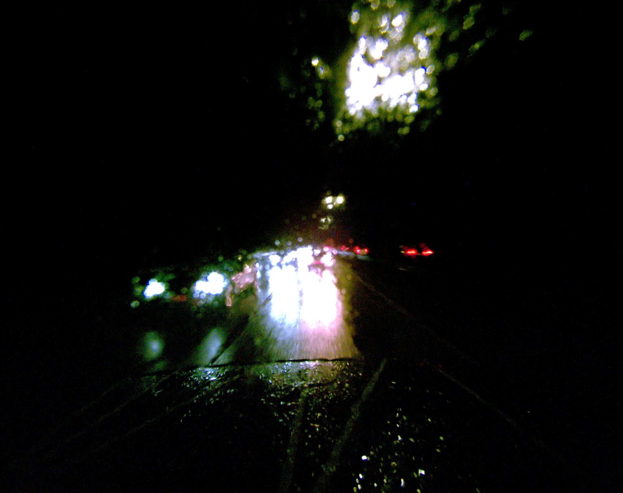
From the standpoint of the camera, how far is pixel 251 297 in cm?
771

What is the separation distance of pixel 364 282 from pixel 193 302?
275 inches

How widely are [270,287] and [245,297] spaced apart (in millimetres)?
1777

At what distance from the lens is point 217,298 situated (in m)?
5.45

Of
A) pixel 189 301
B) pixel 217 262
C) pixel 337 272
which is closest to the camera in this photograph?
pixel 189 301

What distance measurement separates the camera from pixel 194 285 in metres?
5.20

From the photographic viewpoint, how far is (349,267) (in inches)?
641

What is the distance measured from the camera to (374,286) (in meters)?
8.71

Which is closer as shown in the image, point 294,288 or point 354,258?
point 294,288

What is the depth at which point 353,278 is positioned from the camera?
1093 cm

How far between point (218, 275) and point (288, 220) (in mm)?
58847

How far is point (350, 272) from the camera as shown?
1351 centimetres

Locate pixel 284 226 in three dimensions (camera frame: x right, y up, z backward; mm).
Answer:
(-7856, 6311, -61071)

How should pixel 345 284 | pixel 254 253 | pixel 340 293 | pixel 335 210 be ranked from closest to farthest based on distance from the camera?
pixel 340 293 < pixel 345 284 < pixel 335 210 < pixel 254 253

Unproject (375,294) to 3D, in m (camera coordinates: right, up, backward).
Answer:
(2.11, -1.51, -7.36)

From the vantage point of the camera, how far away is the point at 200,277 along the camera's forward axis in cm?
527

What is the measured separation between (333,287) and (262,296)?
2901mm

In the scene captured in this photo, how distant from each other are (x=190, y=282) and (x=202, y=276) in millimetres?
533

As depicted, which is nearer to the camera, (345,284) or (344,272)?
(345,284)

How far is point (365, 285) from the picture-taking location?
9.09m

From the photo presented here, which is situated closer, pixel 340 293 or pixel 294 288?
pixel 340 293

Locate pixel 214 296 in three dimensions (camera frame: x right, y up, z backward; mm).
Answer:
(-2379, -1144, -5307)

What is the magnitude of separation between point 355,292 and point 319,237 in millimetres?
8728
